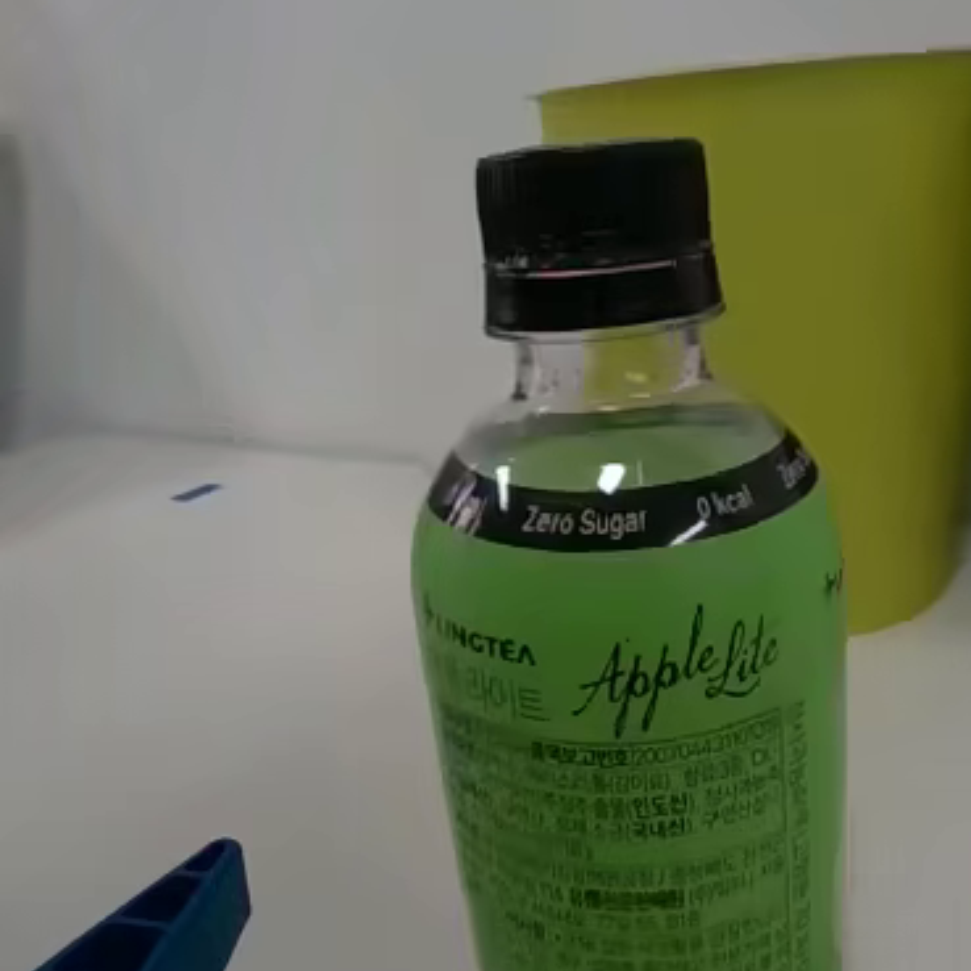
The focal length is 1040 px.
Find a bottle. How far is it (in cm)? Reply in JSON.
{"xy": [630, 624], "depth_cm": 12.3}
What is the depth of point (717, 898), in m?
0.139
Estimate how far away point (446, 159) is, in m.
0.637
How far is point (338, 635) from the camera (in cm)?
49.0
